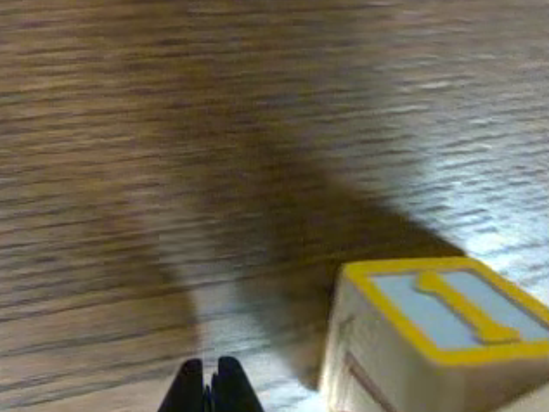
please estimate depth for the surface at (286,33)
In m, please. Depth: 0.086m.
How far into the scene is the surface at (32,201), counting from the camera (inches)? The depth is 3.2in.
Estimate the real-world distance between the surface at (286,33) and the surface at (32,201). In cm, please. 4.6cm or so.
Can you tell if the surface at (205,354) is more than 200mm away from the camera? No.
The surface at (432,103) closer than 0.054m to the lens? No.
